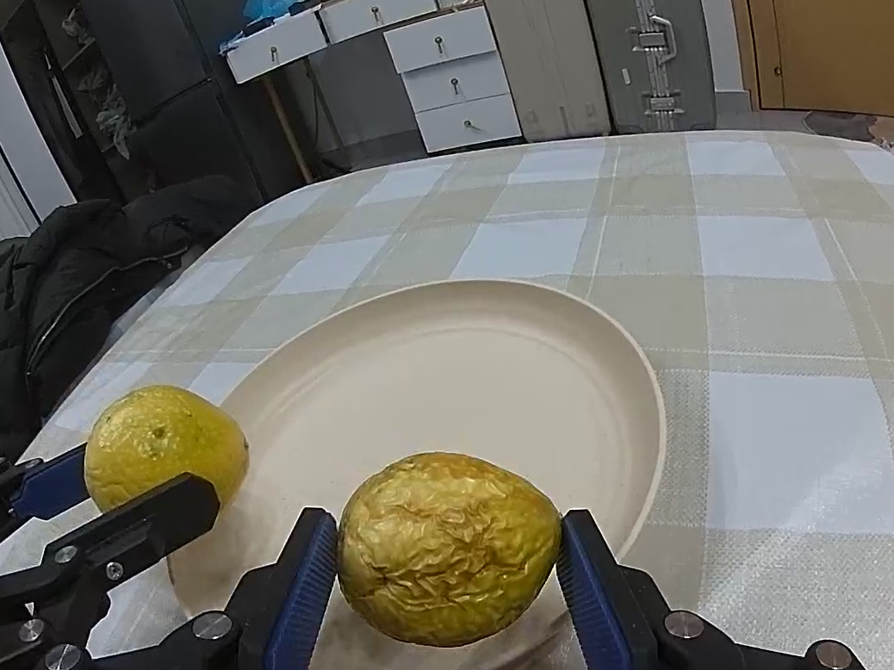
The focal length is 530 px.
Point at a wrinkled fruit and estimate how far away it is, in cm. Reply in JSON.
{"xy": [447, 543], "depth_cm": 10.5}
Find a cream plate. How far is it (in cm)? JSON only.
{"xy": [518, 376], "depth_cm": 23.9}
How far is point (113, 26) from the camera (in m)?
1.536
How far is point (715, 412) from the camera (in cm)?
19.5
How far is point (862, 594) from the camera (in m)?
0.121
